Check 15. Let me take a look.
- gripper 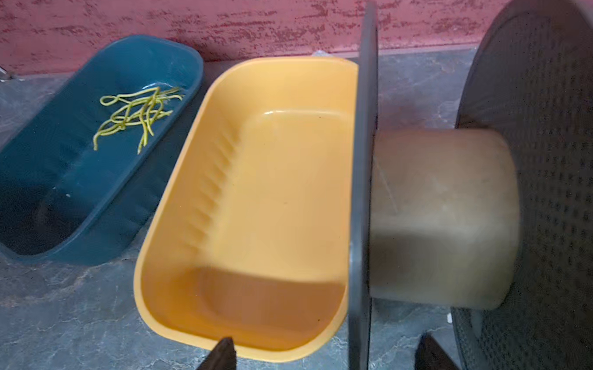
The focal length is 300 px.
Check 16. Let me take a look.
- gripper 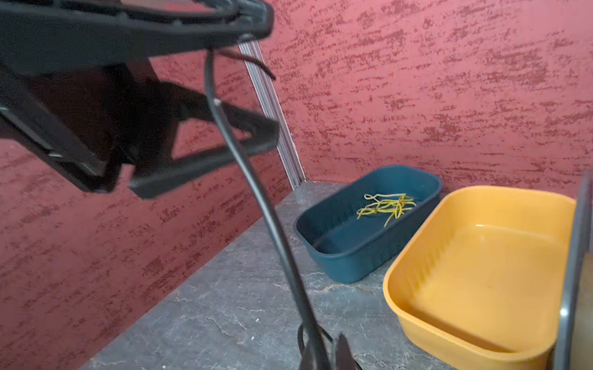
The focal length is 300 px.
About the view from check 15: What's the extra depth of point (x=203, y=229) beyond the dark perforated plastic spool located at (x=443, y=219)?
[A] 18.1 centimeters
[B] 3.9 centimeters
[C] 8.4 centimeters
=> [A]
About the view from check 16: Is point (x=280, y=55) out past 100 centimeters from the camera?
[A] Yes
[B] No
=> [B]
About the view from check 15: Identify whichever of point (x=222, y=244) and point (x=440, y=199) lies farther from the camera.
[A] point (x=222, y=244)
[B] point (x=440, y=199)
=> [A]
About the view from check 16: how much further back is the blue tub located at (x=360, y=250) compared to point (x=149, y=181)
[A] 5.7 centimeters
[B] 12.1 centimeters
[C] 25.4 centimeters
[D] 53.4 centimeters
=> [C]
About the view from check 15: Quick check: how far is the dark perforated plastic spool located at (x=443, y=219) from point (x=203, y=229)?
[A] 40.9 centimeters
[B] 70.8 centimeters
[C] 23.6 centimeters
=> [C]
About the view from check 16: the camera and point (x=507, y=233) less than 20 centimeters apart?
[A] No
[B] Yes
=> [A]
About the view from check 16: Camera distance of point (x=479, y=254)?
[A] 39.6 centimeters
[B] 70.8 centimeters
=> [A]
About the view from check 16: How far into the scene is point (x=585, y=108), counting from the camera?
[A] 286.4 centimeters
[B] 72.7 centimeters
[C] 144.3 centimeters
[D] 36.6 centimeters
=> [D]
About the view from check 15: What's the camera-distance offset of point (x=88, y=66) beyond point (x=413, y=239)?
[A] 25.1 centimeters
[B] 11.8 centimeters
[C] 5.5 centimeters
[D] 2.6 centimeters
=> [A]
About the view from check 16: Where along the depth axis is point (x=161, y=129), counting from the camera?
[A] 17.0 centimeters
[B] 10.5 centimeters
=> [A]
